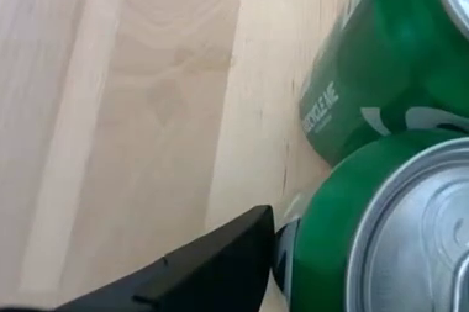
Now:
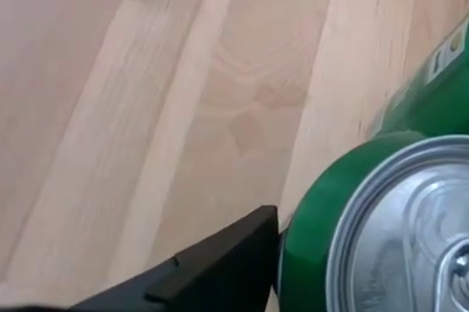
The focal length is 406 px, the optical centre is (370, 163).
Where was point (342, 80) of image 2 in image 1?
[269, 38]
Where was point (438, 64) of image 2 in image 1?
[351, 4]
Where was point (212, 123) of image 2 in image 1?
[126, 94]
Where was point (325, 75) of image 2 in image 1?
[250, 34]
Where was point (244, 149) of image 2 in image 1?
[166, 120]
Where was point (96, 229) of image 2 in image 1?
[1, 221]
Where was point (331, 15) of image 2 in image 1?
out of view
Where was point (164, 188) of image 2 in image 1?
[78, 169]
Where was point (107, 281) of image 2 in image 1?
[22, 276]
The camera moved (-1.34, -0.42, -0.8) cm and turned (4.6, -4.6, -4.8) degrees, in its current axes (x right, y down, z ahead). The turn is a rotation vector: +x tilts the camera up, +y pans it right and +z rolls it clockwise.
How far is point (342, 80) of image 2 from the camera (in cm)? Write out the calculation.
Same point in image 1: (269, 38)
Lens distortion: small
Corrected for the turn = (269, 38) rotated by (-4.6, 4.6, 4.8) degrees = (314, 68)
Parallax in x = 314 - 342 = -28 px
Pixels from centre = 314 - 370 = -56 px
Depth = (focal length · move right - pixels from centre · move ahead) / parallax = (406 · (-1.34) - (-56) · (-0.8)) / (-28) = (-544.04 - 44.8) / (-28) = -588.84 / (-28) = 21.0 cm
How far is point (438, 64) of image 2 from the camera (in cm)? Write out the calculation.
Same point in image 1: (351, 4)
Lens distortion: small
Corrected for the turn = (351, 4) rotated by (-4.6, 4.6, 4.8) degrees = (395, 41)
Parallax in x = 395 - 438 = -43 px
Pixels from centre = 395 - 370 = 25 px
Depth = (focal length · move right - pixels from centre · move ahead) / parallax = (406 · (-1.34) - 25 · (-0.8)) / (-43) = (-544.04 - (-20)) / (-43) = -524.04 / (-43) = 12.2 cm
